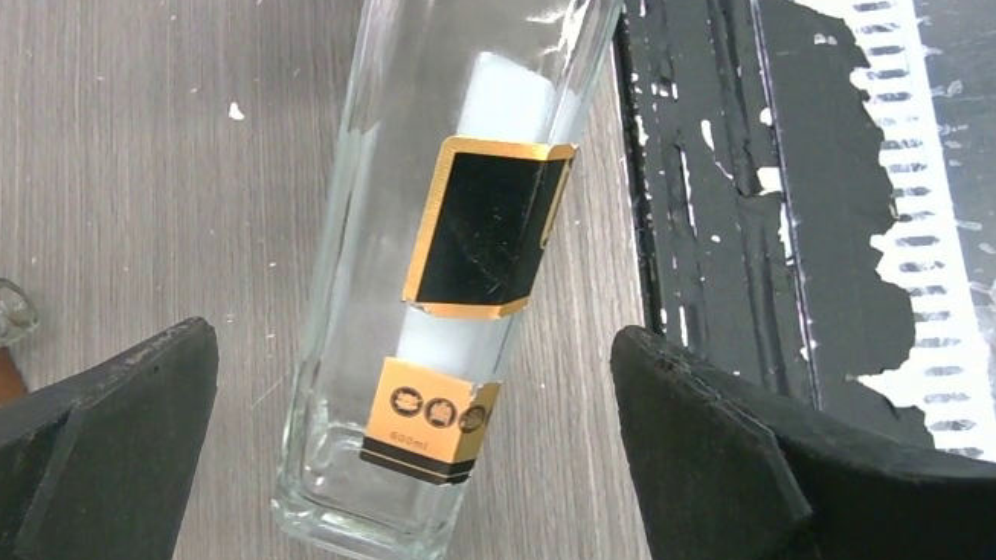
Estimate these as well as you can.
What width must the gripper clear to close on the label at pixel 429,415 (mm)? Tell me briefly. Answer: The real-world width of the label at pixel 429,415 is close to 35 mm.
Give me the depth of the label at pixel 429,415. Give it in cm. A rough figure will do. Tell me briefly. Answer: From where the picture was taken, the label at pixel 429,415 is about 20 cm away.
